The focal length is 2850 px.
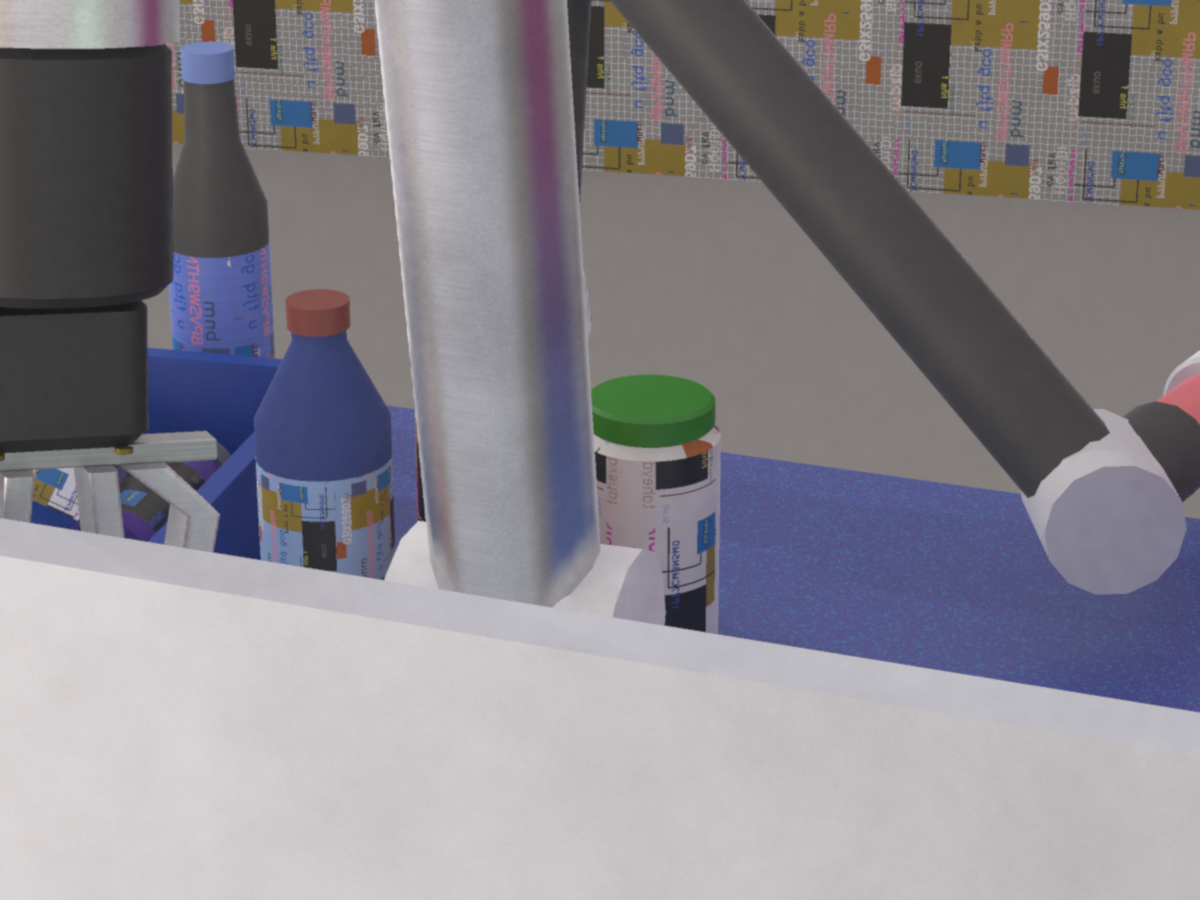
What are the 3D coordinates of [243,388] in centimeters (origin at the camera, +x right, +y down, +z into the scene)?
(-20.0, -3.5, 160.2)

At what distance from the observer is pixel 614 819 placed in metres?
0.67

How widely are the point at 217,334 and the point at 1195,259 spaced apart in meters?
3.05

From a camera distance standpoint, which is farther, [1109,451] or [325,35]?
[325,35]

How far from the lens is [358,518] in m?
1.34

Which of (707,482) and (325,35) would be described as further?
(325,35)

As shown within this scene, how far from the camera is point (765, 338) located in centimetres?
414.1

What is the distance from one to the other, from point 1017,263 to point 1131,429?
3068mm

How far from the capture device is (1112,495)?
1.37m

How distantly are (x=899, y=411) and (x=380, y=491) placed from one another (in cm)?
257.3

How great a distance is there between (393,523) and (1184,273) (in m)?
3.21

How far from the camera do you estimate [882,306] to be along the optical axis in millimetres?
1425

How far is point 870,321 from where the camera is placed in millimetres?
4208

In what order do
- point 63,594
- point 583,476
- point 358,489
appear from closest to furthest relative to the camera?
point 63,594 < point 583,476 < point 358,489

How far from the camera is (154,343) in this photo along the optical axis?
4128 millimetres

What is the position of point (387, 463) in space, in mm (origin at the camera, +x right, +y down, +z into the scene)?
(-101, 6, 1353)

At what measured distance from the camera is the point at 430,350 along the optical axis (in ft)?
3.55
